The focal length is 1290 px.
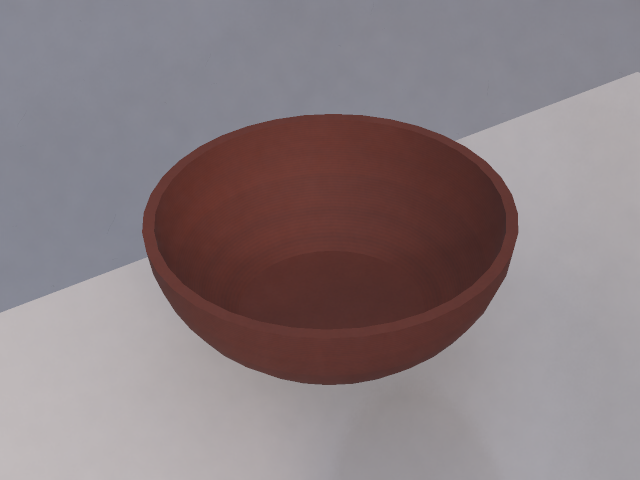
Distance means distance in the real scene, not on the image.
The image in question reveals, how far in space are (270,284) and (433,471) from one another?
77 millimetres

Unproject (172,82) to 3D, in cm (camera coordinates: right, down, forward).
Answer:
(-20.9, -22.3, 182.7)

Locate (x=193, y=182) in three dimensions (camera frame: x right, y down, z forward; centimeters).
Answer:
(-3.4, -1.6, 34.9)

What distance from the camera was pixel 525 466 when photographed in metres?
0.305

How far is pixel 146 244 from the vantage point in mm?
318

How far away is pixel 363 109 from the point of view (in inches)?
69.33

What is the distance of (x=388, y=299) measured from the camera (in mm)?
349

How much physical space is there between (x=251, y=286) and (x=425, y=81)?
1492 millimetres

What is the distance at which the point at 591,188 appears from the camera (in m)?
0.395

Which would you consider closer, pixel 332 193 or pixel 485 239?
pixel 485 239

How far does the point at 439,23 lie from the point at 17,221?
0.735 m

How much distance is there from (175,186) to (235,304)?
0.035 m

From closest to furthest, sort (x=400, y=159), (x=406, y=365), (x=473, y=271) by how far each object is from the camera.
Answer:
(x=406, y=365) → (x=473, y=271) → (x=400, y=159)

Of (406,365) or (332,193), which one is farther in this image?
(332,193)

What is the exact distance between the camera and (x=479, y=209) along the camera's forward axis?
1.129 feet

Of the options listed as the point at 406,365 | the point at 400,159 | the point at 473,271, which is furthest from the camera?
the point at 400,159

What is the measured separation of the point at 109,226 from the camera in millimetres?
1559

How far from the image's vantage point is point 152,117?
175.4 centimetres

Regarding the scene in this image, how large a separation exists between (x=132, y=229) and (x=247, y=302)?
122.2cm

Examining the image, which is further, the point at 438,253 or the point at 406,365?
the point at 438,253

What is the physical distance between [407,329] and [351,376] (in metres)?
0.021

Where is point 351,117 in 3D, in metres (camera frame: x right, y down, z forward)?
(0.009, -0.034, 0.363)

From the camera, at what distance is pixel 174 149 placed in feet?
5.545
